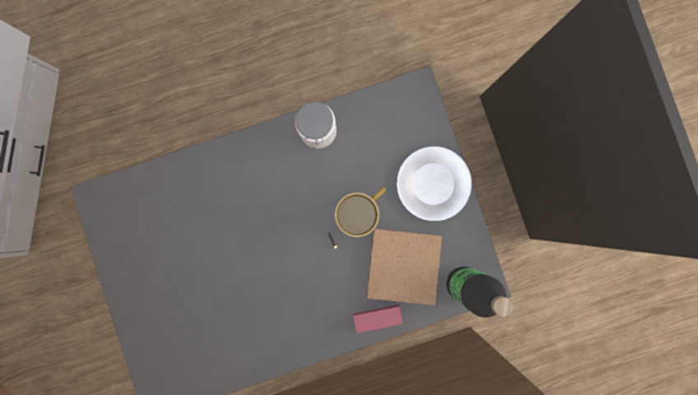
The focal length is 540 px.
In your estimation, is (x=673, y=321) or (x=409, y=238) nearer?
(x=409, y=238)

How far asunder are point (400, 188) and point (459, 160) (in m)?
0.140

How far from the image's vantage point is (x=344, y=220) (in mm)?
1169

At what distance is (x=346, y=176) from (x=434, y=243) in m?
0.237

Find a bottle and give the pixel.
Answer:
[478,292]

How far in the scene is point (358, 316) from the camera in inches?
44.83

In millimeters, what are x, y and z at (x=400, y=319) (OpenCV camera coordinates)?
(108, 257, 1138)

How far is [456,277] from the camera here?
3.584 ft

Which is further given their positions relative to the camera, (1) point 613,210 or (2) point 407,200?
(1) point 613,210

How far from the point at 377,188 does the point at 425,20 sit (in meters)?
1.061

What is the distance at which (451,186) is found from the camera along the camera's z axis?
117.2cm

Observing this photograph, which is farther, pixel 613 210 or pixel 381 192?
pixel 613 210

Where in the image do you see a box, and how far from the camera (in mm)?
[404,267], 1145 mm

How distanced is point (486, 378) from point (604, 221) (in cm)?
50.2

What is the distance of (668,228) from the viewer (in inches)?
42.42

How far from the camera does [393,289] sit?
3.750 ft

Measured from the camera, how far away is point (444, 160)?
3.832 ft

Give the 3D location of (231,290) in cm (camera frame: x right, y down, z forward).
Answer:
(-25.3, 20.0, 116.8)

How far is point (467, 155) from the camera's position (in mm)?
1981
